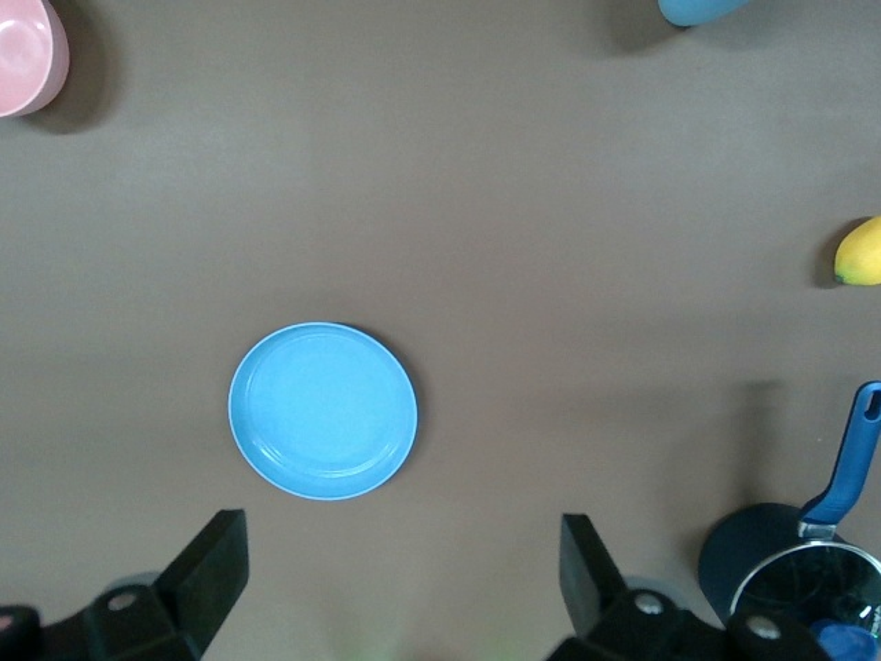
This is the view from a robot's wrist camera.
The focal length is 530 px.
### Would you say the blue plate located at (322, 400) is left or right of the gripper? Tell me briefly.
Left, I think.

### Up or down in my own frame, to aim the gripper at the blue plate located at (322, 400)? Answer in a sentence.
Move down.

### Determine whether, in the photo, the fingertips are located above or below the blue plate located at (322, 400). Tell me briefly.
In the photo, the fingertips are below the blue plate located at (322, 400).

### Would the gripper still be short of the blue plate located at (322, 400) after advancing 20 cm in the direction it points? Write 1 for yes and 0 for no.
1

